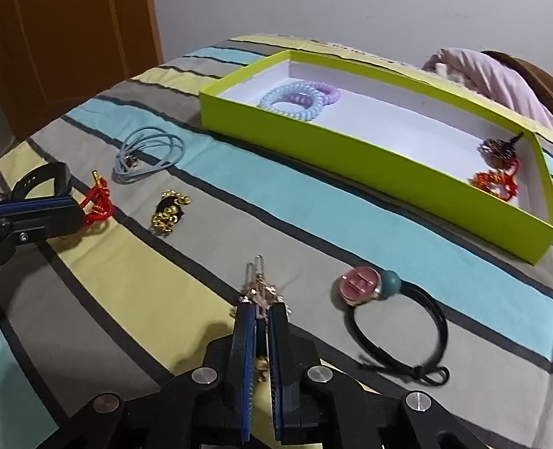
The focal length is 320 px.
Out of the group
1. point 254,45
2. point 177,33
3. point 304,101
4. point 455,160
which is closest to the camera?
point 455,160

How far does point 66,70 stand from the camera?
95.6 centimetres

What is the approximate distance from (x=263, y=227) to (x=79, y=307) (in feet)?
0.365

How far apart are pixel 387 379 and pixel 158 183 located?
0.596 ft

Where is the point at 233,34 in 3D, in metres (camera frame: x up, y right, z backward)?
(0.792, -0.168, -1.137)

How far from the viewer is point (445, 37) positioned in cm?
101.6

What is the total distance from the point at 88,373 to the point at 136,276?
0.191 feet

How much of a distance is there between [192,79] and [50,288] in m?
0.282

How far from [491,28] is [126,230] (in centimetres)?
152.0

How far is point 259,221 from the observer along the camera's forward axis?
18.2cm

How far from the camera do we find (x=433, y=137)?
25.1 cm

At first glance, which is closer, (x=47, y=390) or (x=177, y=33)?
(x=47, y=390)

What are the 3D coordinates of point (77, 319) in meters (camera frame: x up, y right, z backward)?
(-0.048, -0.101, -0.134)

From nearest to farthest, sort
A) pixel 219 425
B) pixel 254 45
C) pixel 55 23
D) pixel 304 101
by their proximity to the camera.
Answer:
1. pixel 219 425
2. pixel 304 101
3. pixel 254 45
4. pixel 55 23

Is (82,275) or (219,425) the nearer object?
(219,425)

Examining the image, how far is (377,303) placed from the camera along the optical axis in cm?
14.6

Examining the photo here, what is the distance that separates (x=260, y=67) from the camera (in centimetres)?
28.4

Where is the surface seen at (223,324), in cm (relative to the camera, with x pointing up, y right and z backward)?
(-4.6, -2.4, -13.9)

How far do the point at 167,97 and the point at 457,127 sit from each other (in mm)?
295

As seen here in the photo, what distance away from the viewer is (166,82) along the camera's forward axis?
33.0cm

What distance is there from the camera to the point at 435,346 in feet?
0.422

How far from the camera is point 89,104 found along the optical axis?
306mm

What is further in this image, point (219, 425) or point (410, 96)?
point (410, 96)
